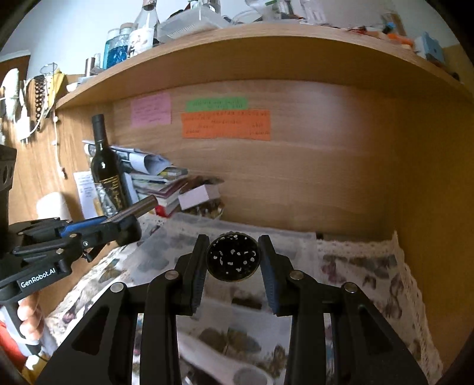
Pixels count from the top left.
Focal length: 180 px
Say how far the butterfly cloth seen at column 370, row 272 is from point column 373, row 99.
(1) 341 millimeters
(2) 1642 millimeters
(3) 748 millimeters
1
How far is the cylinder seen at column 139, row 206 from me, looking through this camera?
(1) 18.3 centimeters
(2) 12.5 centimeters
1
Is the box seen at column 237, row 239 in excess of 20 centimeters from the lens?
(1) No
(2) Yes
1
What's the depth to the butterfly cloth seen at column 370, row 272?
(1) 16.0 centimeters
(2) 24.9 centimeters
2
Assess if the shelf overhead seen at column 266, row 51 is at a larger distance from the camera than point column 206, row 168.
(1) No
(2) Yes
1
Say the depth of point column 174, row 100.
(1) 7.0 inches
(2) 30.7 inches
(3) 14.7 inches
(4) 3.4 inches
3
